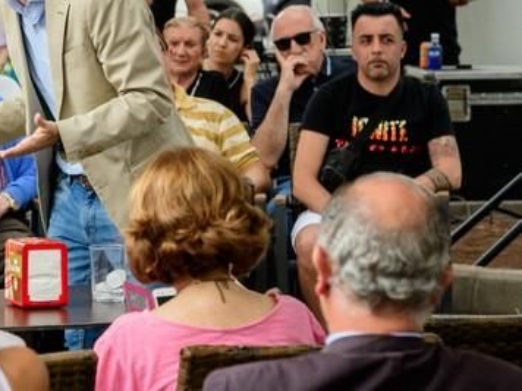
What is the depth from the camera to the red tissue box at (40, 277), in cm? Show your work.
Edge pixels: (36, 237), (36, 309)
Real size across the line of sight ~ 22.0 cm
Apparent size = 309 - 237 = 72 px
Focal length ~ 2920 px
Distance = focal length * real size / apparent size = 2920 * 22.0 / 72 = 892.2 cm
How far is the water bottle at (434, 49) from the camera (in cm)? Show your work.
Edge pixels: (434, 33), (434, 70)
Real size across the line of sight ~ 20.6 cm
Apparent size = 70 - 33 = 37 px
Distance = focal length * real size / apparent size = 2920 * 20.6 / 37 = 1625.7 cm
